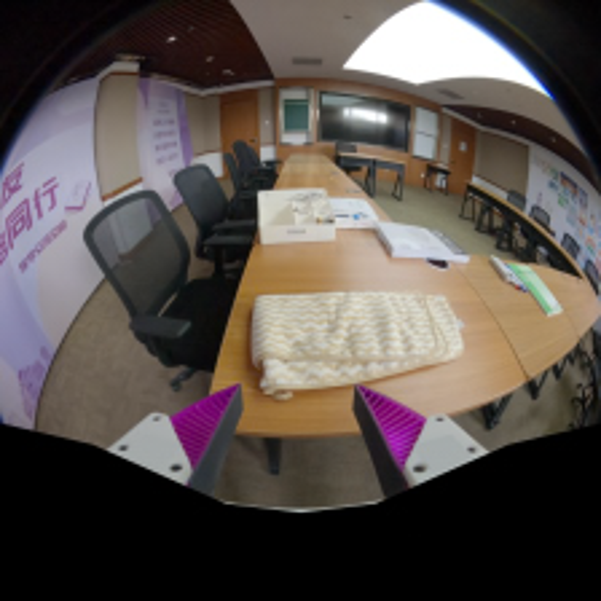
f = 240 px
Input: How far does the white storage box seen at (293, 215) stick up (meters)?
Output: 0.104
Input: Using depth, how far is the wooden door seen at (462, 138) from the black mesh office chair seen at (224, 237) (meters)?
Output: 7.208
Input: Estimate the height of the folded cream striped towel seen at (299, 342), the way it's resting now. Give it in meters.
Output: 0.036
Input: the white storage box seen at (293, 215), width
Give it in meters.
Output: 0.224
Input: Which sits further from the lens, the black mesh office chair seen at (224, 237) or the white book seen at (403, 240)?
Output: black mesh office chair
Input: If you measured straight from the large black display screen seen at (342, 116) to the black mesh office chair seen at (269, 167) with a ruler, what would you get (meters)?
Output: 3.532
